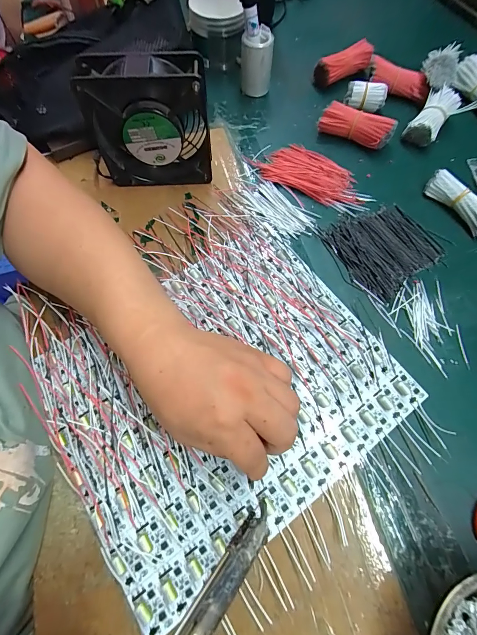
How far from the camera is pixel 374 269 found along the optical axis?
1.074ft

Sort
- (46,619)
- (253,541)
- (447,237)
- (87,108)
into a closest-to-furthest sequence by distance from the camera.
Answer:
(253,541) → (46,619) → (87,108) → (447,237)

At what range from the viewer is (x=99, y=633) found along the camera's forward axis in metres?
0.215

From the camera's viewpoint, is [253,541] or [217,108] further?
[217,108]

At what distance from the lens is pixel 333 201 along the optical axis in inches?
14.52

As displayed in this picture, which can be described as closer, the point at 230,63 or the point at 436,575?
the point at 436,575

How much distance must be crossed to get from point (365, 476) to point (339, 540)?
5.3 cm

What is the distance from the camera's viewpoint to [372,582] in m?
0.225

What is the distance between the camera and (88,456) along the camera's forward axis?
0.257 m

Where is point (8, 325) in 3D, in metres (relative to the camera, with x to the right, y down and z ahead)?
(-0.205, 0.007, 0.271)

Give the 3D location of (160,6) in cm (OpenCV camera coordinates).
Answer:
(-10.0, -39.6, 38.7)

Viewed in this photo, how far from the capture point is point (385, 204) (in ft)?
1.202

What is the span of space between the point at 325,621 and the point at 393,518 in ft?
0.289

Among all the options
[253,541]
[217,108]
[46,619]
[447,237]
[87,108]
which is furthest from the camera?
[217,108]

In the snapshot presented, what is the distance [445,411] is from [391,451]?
6.5cm

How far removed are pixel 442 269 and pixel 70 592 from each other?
0.445 meters

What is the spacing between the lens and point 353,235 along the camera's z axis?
1.135 ft

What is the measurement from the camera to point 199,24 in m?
0.426

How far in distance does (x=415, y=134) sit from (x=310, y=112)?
0.146 m

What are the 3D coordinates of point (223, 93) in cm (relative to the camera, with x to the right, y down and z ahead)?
(-2.2, -33.4, 45.2)

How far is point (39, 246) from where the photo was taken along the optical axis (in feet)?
0.824

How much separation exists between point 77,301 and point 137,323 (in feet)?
0.215

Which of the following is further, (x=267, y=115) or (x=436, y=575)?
(x=267, y=115)
